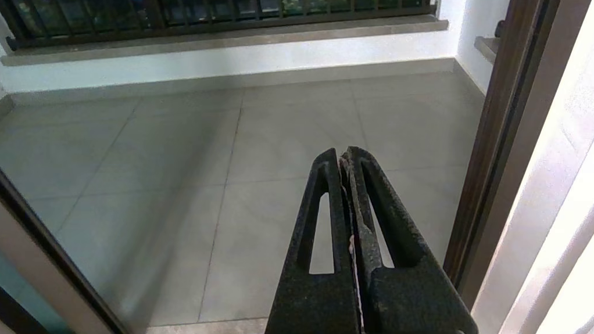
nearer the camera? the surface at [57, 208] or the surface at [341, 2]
The surface at [57, 208].
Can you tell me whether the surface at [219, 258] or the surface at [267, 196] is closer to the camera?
The surface at [219, 258].
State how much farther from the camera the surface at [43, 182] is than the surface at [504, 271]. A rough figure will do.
3 feet.
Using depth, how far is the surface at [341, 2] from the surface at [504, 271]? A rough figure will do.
6 feet.
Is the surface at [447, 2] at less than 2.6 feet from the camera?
No.
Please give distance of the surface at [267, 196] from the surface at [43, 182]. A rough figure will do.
3 feet.
